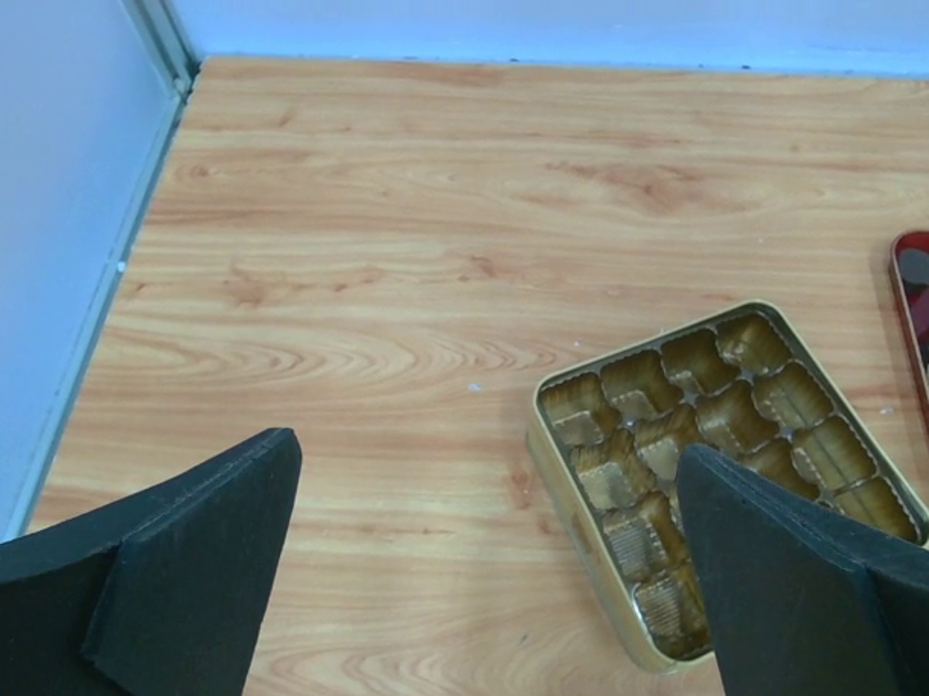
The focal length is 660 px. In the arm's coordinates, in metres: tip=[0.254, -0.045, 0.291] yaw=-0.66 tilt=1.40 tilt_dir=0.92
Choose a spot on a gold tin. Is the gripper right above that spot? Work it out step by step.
Gold tin: pixel (722, 384)
Going straight down, the gripper lands at: (496, 637)
Offset right in the image ≈ 0.145 m
Offset up in the image ≈ 0.151 m
Image right, in the arm's axes = (cos(yaw), sin(yaw)) = (cos(-0.66), sin(-0.66)) = (0.790, -0.613)
Image up, in the arm's axes = (-sin(yaw), cos(yaw)) = (0.613, 0.790)
Move = offset right × image right + offset up × image up = 0.145 × (0.790, -0.613) + 0.151 × (0.613, 0.790) = (0.207, 0.030) m
Target = tip + move = (0.254, -0.045) + (0.207, 0.030) = (0.461, -0.015) m
Distance to move = √(0.207² + 0.030²) = 0.209 m
Lined up (within 0.02 m)? 0.209 ≥ 0.02, so no
